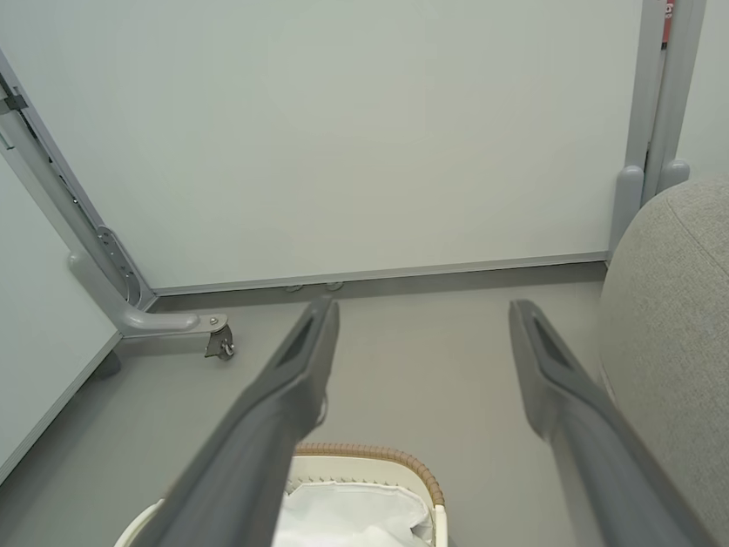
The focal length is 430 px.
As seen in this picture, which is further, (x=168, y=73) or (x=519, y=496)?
(x=168, y=73)

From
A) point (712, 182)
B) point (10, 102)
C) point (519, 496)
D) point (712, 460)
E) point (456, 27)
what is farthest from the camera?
point (10, 102)

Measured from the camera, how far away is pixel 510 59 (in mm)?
584

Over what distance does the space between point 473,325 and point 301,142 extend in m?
0.433

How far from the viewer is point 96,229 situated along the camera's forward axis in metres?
0.882

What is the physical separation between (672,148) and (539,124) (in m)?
0.209

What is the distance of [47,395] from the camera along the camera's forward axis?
715 mm

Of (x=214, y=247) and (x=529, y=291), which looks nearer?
(x=529, y=291)

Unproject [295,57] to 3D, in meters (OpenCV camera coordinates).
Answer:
(-0.099, -0.316, 0.637)

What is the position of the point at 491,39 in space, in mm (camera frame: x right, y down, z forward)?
(177, -325, 574)

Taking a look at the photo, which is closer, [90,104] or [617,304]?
[617,304]

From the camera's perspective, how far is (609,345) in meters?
0.452

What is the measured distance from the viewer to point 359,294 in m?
0.912

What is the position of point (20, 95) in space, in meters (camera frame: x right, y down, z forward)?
(-0.568, -0.295, 0.744)

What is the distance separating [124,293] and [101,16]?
0.510m

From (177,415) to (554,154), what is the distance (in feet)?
2.497

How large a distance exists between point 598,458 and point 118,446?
84.5 centimetres

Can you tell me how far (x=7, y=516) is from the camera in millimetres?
678

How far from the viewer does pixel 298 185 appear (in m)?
0.760

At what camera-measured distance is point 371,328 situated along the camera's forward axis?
820 millimetres

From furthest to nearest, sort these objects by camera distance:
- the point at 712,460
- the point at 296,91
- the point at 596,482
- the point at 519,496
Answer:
the point at 296,91, the point at 519,496, the point at 712,460, the point at 596,482

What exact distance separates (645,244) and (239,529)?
0.436m

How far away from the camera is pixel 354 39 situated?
608mm
